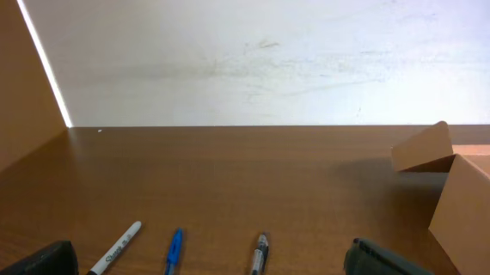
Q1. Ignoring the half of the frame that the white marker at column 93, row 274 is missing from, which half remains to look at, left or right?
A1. left

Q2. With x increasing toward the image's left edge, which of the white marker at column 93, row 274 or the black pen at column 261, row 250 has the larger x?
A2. the white marker

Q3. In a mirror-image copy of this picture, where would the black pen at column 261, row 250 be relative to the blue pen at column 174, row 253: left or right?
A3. left

